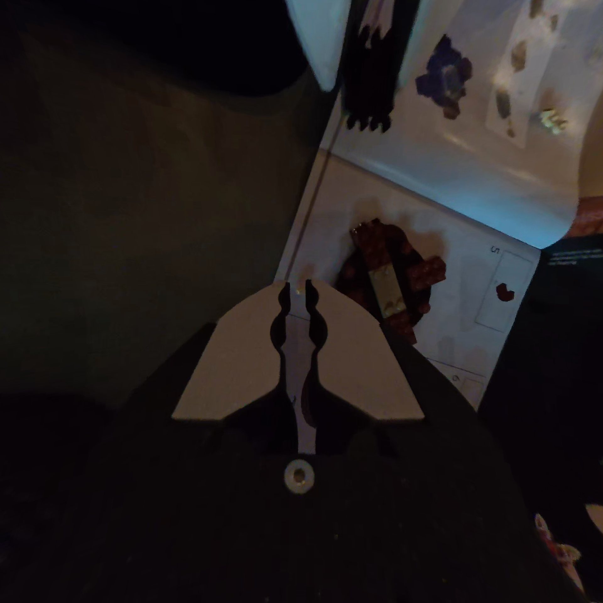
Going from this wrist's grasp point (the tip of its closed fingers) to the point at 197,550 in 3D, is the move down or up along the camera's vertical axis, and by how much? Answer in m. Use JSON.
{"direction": "down", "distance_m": 0.050}

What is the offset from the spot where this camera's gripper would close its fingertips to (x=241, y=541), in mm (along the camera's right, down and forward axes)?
(-9, 50, -102)

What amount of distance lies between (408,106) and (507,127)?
74 millimetres

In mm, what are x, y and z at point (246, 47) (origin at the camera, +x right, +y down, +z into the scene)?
(-29, -132, 132)

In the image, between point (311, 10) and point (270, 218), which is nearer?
point (311, 10)

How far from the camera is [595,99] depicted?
180 mm

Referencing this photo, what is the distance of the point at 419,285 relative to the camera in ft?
0.524

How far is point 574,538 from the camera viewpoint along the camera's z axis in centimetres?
12.2

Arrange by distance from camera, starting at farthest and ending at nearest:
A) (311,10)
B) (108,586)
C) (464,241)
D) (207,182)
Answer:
(464,241)
(207,182)
(311,10)
(108,586)

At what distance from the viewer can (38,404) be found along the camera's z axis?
0.136 m

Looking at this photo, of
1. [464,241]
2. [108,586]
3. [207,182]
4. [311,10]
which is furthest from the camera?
[464,241]

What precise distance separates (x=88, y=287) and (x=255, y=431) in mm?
135

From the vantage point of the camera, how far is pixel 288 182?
15.3cm

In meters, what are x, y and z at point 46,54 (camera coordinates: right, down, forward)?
(-0.129, -0.125, 0.128)

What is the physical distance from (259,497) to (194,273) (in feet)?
0.421

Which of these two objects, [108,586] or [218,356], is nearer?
[108,586]

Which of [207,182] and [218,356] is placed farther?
[207,182]

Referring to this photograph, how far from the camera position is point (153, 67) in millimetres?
136

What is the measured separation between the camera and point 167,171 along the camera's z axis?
5.59 inches

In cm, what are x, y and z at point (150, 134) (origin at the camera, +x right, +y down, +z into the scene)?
(-8.3, -9.2, 13.9)

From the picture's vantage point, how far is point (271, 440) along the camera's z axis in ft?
0.546

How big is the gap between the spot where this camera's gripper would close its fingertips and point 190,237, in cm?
6.9

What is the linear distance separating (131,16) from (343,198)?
0.449 ft

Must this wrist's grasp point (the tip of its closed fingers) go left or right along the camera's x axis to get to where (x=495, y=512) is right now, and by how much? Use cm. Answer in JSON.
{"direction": "right", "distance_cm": 3.8}

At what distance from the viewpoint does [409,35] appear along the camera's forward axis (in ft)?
0.240

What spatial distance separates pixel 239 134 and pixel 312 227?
6.7cm

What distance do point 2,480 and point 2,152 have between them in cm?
16.6
